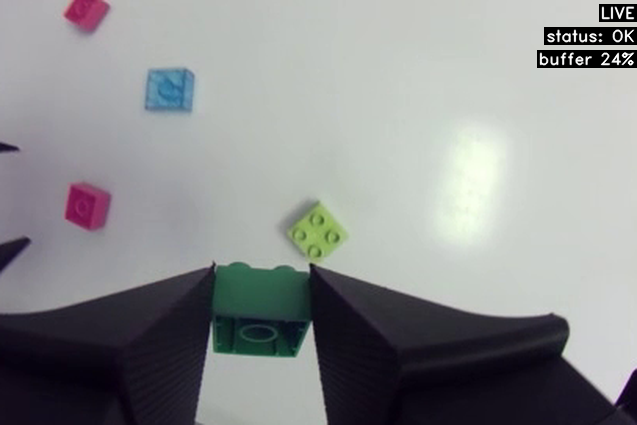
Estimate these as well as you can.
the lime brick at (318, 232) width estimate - 3 cm.
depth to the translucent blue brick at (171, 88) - 25 cm.
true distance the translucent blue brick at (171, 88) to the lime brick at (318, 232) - 15 cm.
